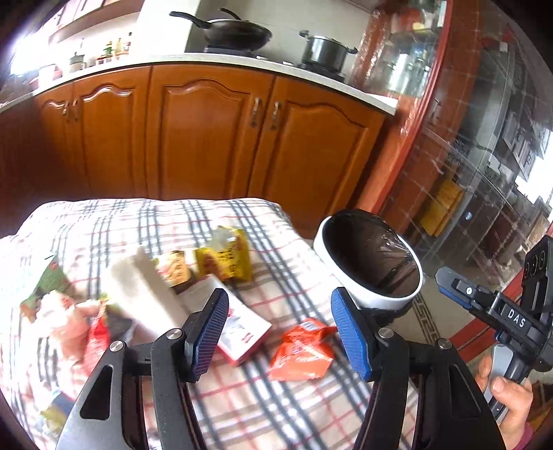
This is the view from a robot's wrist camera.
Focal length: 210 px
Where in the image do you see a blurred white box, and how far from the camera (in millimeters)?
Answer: (145, 290), 142 millimeters
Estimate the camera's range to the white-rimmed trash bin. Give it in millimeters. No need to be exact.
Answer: 254 millimeters
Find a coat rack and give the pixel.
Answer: not in the image
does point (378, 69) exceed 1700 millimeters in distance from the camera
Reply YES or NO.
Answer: NO
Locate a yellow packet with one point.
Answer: (226, 258)
